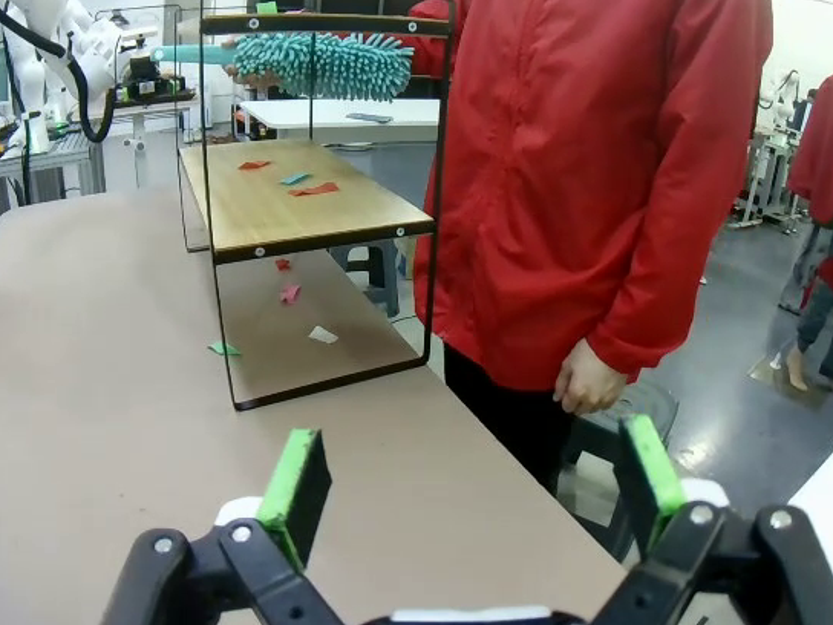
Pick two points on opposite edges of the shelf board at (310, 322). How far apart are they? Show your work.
True size ≈ 19.3 cm
Endpoints: (225, 336), (381, 311)
Size in the image = sqrt((381 - 225)^2 + (336 - 311)^2) = 158 px
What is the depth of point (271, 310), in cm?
65.8
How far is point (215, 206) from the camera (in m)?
0.506
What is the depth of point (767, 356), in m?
2.237
